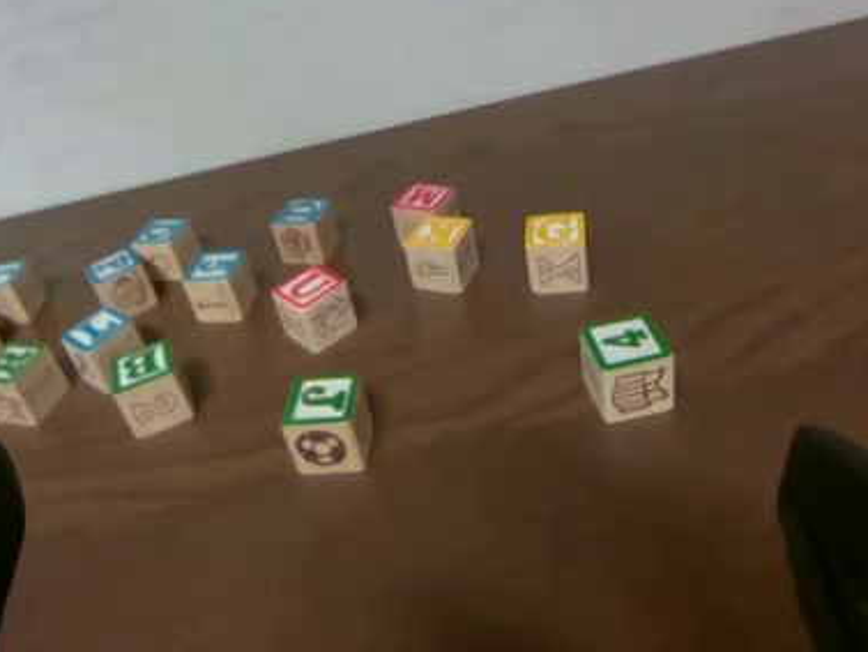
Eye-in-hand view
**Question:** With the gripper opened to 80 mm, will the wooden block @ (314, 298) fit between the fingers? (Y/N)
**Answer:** Y

